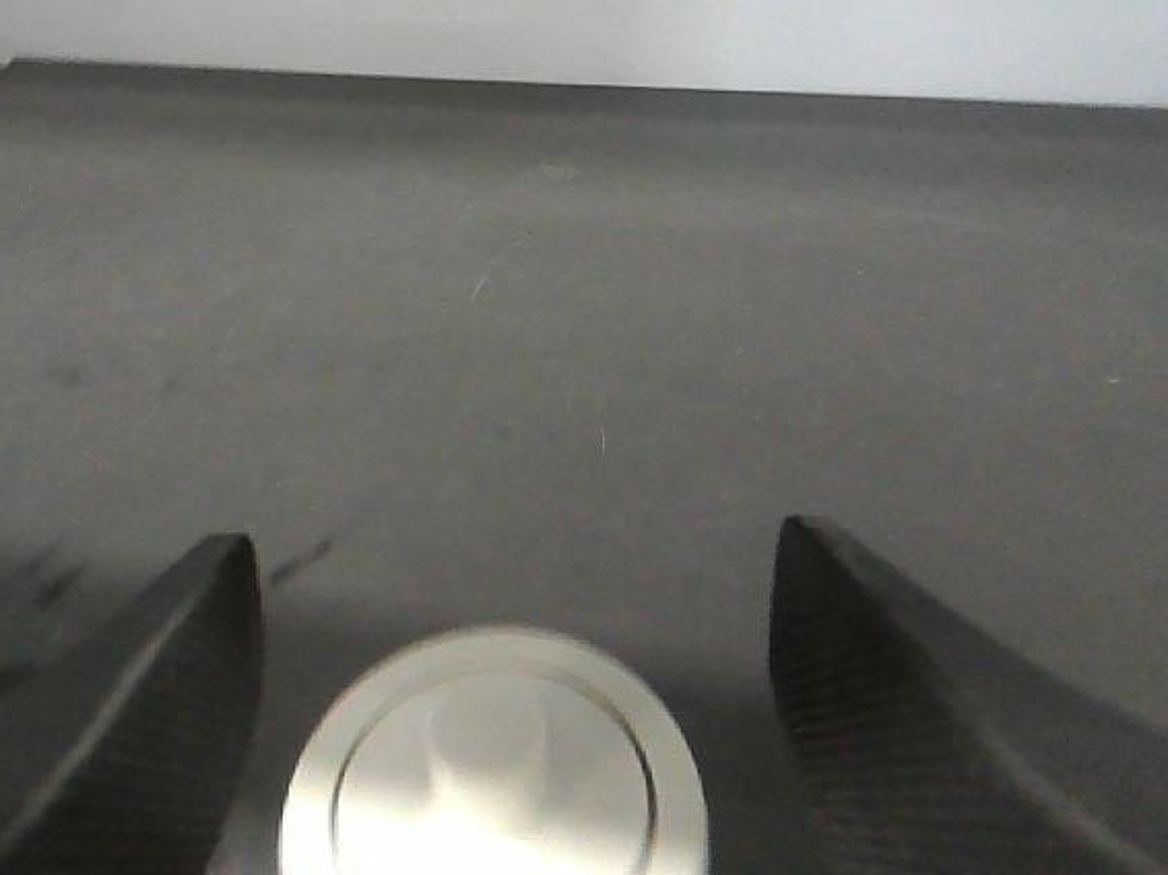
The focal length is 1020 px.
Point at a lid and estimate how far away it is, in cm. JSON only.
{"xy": [500, 750], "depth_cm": 18.6}
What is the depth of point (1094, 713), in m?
0.077
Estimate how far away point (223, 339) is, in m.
0.495
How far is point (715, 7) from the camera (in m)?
0.722
